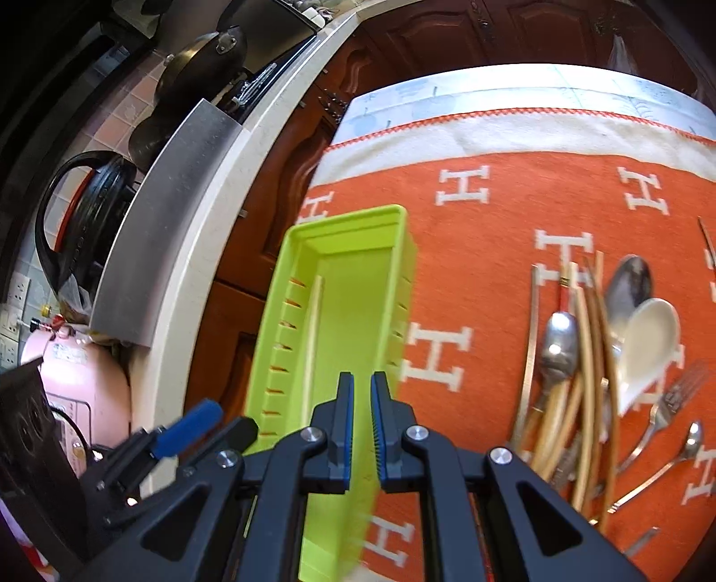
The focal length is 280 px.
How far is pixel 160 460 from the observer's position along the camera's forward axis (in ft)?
0.397

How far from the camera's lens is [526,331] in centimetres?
15.6

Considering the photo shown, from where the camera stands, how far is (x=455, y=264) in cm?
19.7

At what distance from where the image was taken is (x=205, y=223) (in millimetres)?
265

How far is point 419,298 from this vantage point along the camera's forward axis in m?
0.206

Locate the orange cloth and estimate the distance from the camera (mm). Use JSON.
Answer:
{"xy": [514, 201], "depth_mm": 182}

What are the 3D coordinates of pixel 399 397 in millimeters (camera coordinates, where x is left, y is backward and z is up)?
(-30, -191, -65)

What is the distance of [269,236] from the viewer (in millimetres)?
370

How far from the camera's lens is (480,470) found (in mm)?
65

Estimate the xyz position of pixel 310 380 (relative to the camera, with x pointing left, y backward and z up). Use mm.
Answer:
(43, -236, -64)

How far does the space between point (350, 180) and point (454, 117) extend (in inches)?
5.65

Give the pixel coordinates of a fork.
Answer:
(671, 403)

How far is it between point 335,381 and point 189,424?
12.3 centimetres

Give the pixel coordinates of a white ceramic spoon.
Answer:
(648, 344)

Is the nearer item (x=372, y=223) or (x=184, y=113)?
(x=372, y=223)

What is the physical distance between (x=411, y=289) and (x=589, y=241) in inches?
5.77

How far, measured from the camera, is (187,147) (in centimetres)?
26.9

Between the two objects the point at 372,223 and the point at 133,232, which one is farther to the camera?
the point at 133,232

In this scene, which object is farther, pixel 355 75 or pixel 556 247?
pixel 355 75

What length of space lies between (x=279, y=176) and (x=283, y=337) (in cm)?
26.4
